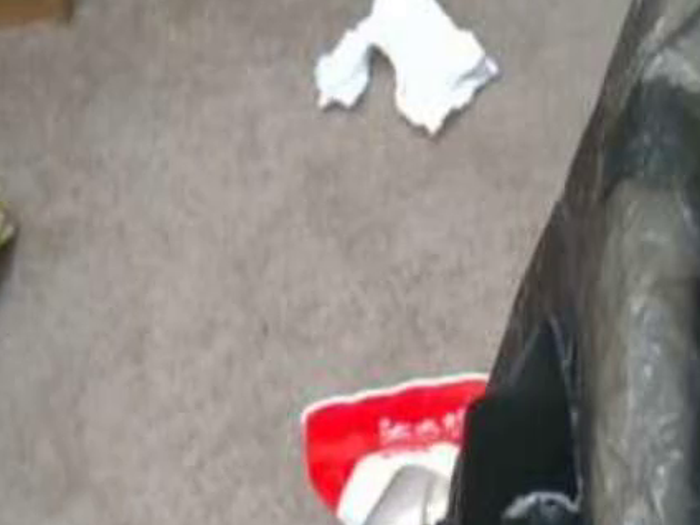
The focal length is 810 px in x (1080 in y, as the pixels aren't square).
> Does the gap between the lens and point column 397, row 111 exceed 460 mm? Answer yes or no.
yes
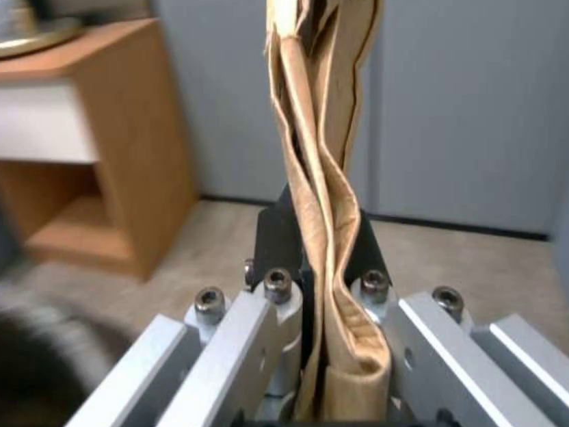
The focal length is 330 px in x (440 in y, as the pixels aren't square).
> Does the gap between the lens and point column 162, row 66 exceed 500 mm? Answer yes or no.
yes
